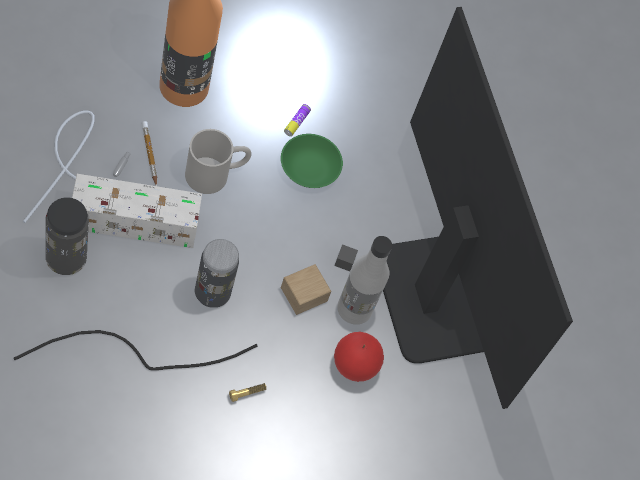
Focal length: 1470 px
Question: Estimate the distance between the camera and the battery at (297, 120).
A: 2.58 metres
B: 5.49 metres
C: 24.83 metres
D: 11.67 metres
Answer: A

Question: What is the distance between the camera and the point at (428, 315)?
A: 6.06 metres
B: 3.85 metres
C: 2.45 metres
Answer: C

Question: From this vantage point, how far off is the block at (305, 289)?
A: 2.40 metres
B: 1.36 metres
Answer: A

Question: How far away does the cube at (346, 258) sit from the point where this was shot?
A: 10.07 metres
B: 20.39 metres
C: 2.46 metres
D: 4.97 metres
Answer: C

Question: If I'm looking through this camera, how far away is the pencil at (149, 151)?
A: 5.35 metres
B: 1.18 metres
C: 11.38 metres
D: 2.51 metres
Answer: D

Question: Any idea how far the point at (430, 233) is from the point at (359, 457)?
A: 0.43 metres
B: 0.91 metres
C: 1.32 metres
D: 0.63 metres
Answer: A

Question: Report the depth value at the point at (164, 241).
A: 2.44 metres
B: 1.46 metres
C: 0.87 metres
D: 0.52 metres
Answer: A

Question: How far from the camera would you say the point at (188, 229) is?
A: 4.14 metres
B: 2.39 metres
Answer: B

